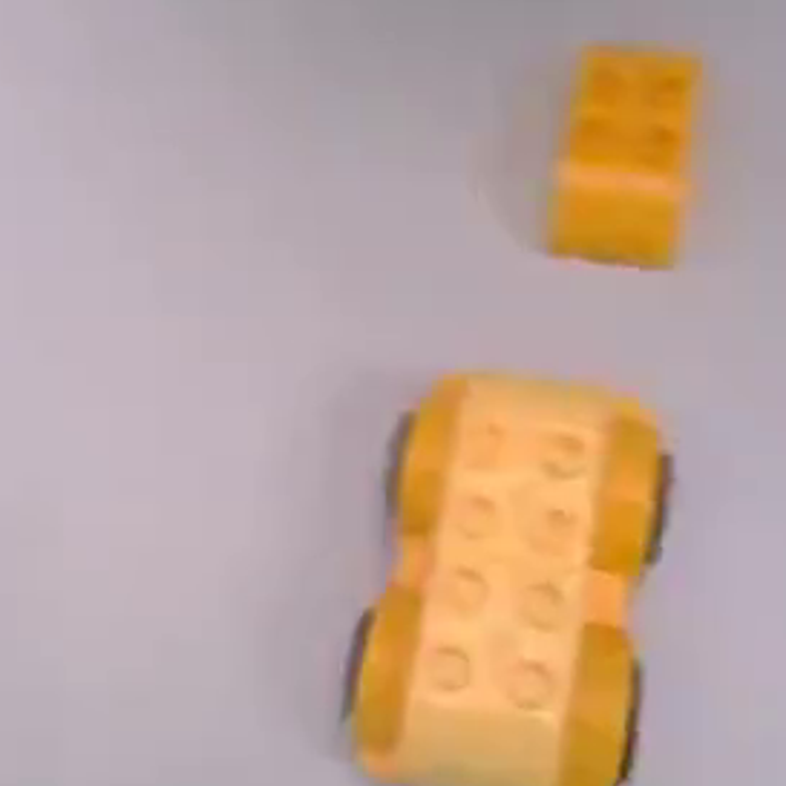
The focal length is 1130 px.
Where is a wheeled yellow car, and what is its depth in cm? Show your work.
Pixel: (493, 663)
Edge pixels: (393, 578), (626, 611)
Apparent span = sqrt((626 - 393)**2 + (611 - 578)**2) = 235 px
Real span ~ 5.0 cm
Distance from the camera = focal length * real span / apparent span = 1130 * 5.0 / 235 = 24.0 cm
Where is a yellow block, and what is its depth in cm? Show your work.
Pixel: (623, 168)
Edge pixels: (612, 260), (640, 48)
Apparent span = sqrt((640 - 612)**2 + (260 - 48)**2) = 214 px
Real span ~ 5.5 cm
Distance from the camera = focal length * real span / apparent span = 1130 * 5.5 / 214 = 29.0 cm
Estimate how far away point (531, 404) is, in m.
0.243
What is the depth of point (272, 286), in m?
0.310
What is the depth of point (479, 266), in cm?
30.1
